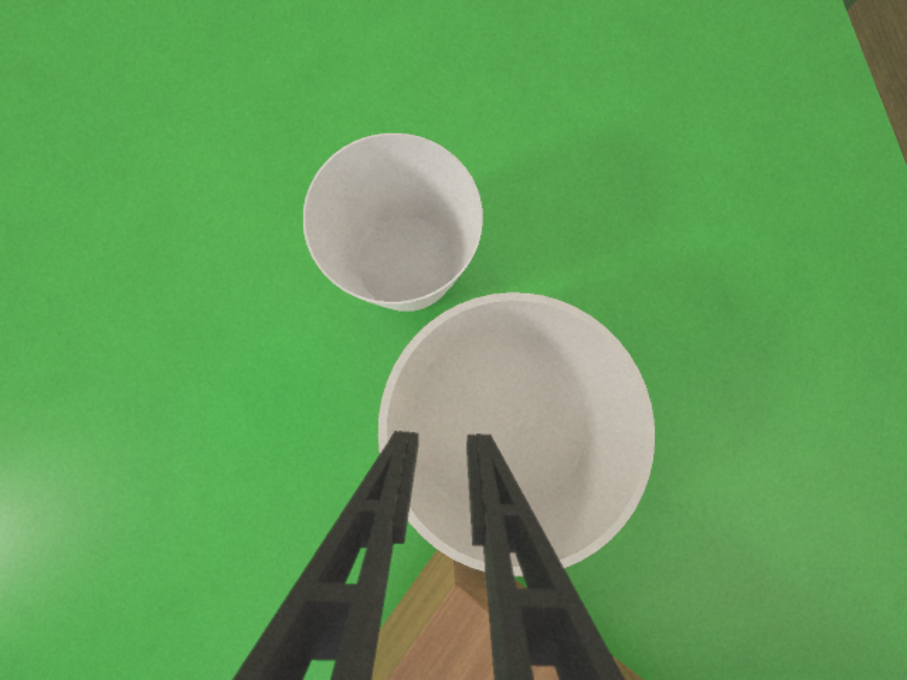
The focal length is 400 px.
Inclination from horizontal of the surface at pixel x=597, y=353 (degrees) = 86°
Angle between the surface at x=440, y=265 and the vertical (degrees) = 90°
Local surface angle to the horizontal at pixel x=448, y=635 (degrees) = 0°
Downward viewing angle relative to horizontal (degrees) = 83°
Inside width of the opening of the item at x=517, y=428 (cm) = 14 centimeters
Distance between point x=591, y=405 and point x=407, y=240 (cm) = 18 centimeters
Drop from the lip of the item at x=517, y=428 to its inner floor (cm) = 7 centimeters
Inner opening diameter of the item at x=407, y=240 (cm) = 10 centimeters
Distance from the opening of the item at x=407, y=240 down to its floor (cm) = 8 centimeters
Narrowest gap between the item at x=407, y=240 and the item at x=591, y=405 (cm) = 1 centimeter
